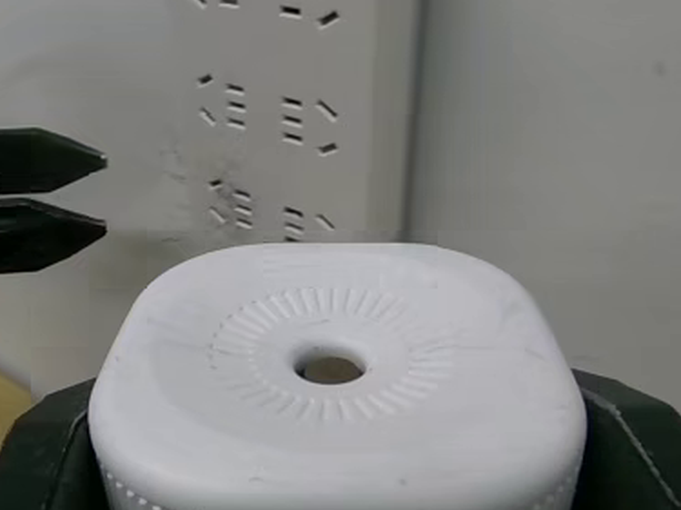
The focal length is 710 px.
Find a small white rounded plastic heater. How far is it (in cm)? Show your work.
Location: (338, 431)
Edge pixels: (109, 494), (571, 494)
Apparent span = 571 - 109 = 462 px
Physical span ~ 4.8 cm
Distance from the camera = focal length * physical span / apparent span = 710 * 4.8 / 462 = 7.4 cm
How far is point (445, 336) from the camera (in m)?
0.090
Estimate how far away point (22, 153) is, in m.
0.297
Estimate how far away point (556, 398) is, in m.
0.076
